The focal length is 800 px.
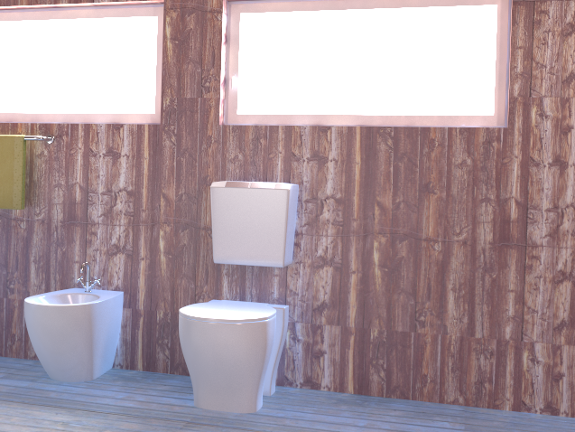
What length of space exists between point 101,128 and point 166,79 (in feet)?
1.32

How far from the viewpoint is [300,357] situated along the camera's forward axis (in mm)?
3593

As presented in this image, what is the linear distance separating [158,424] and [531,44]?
2.11 metres

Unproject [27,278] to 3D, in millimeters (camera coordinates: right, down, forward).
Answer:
(-1287, 311, 3907)

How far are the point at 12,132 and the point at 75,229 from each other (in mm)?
592

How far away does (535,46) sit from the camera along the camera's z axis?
332 cm

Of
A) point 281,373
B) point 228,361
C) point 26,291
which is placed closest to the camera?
point 228,361

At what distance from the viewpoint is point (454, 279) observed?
343 cm

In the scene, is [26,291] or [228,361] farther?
[26,291]

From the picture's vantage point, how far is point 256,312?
3.19m

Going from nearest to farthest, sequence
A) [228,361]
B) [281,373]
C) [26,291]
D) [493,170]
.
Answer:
1. [228,361]
2. [493,170]
3. [281,373]
4. [26,291]

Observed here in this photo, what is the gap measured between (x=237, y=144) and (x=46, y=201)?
1021mm

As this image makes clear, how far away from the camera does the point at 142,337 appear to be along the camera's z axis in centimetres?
377

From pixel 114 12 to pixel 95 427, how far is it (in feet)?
6.50

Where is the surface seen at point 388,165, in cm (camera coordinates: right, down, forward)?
(43, -22, 347)

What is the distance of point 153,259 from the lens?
374 cm

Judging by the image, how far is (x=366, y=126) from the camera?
3.49 meters

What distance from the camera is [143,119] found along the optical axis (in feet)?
12.5

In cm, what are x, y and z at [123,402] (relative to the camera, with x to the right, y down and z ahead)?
(-67, 76, 324)

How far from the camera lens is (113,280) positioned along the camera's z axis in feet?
12.5

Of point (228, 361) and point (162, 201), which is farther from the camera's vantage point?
point (162, 201)

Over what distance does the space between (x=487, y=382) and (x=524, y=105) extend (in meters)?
1.15

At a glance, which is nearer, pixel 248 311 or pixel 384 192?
pixel 248 311
